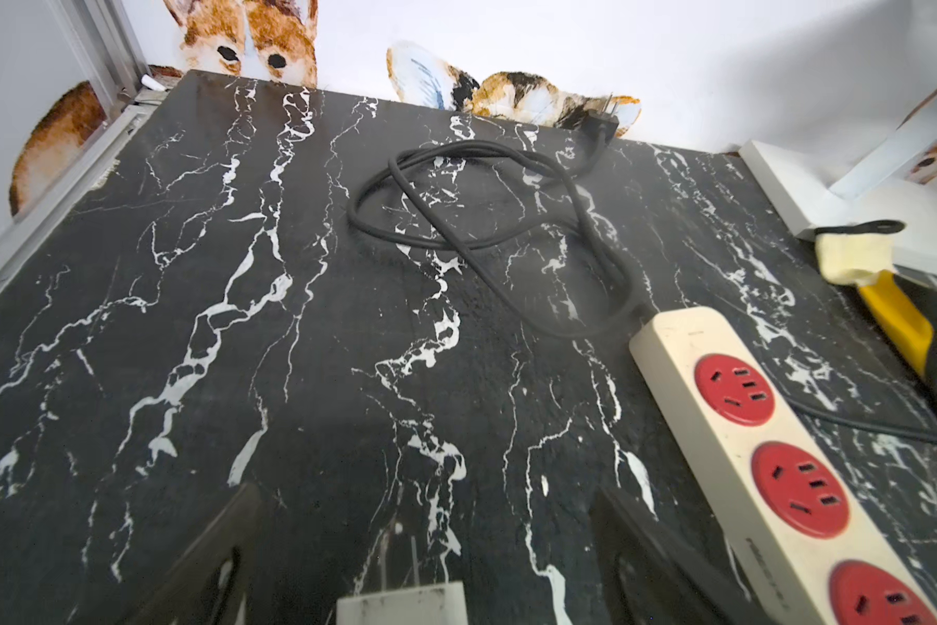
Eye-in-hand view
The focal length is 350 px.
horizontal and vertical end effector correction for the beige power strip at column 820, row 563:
16.1 centimeters to the right, 6.3 centimeters down
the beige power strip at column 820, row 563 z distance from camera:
14.2 centimeters
